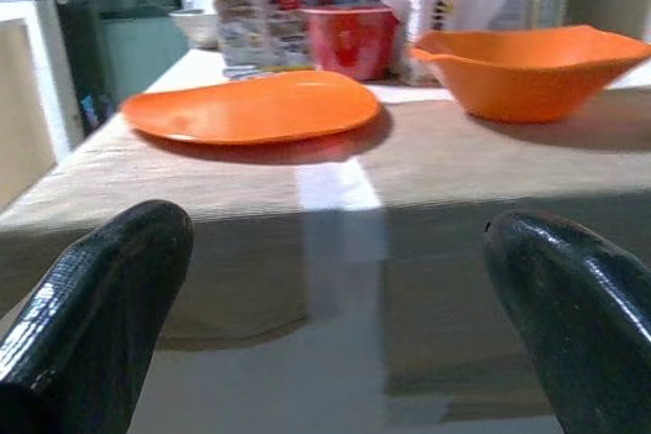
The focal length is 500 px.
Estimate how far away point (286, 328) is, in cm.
30.4
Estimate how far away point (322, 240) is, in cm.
27.6
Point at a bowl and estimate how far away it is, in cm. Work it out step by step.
Pixel: (199, 24)
Edge pixels: (194, 9), (194, 46)
Span in pixels = 46 - 9 = 37 px
Real span ≈ 6.4 cm
Depth = focal length * real span / span in pixels = 500 * 6.4 / 37 = 86.5 cm
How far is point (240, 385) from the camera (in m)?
0.326
